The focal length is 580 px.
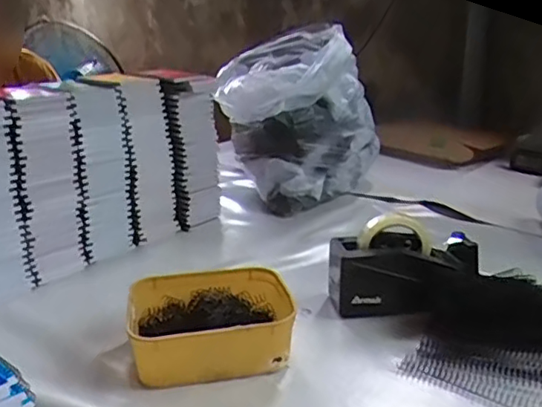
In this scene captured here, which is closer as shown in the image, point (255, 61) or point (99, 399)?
point (99, 399)

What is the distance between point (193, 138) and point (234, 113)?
0.690 feet

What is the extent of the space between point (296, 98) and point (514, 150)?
2.354ft

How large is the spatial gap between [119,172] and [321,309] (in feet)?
1.395

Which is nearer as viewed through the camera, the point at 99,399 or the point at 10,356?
the point at 99,399

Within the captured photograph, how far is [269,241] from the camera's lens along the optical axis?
3.511ft

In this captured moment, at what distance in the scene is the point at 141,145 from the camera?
1026 millimetres

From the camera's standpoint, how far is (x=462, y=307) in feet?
2.526

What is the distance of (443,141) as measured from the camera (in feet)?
5.251

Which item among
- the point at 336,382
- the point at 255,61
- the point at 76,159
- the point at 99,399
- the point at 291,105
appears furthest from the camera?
the point at 255,61

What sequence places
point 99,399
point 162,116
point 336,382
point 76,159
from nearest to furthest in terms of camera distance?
point 99,399 → point 336,382 → point 76,159 → point 162,116

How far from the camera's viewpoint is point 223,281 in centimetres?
79.2

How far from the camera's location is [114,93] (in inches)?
37.76

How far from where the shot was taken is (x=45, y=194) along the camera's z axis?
2.902 feet

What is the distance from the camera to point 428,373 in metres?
0.674

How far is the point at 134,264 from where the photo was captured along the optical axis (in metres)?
1.039

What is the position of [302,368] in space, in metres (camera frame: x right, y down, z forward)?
(0.038, 0.196, 0.691)

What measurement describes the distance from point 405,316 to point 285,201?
0.477 metres

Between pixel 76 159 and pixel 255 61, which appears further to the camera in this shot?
pixel 255 61

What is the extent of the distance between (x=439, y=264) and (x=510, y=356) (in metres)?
0.157

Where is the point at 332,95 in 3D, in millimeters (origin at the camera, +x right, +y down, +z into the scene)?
(133, -232, 1245)

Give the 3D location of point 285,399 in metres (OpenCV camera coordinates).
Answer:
(0.016, 0.214, 0.632)

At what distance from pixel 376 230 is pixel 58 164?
0.492 meters
